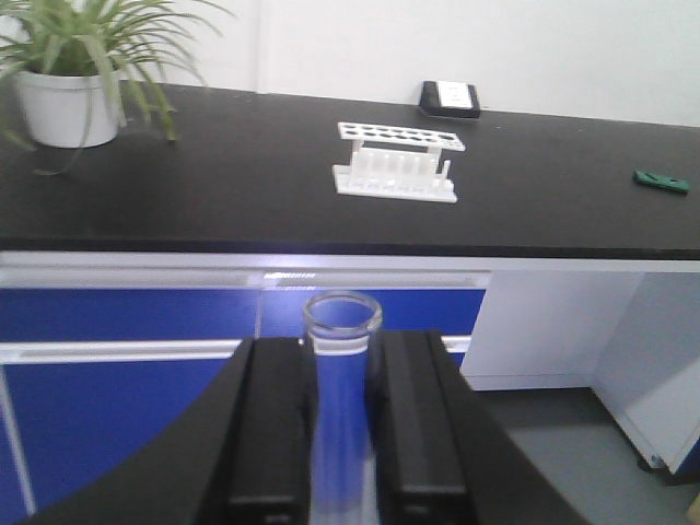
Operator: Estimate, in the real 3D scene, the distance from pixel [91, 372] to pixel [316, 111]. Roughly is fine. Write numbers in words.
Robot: seventy-seven centimetres
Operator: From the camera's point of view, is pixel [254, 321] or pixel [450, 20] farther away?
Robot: pixel [450, 20]
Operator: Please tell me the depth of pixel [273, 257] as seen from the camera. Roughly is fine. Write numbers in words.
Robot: eighty centimetres
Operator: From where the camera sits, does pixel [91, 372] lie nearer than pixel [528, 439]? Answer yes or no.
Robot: yes
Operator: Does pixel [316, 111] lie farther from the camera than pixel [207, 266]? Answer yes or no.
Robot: yes
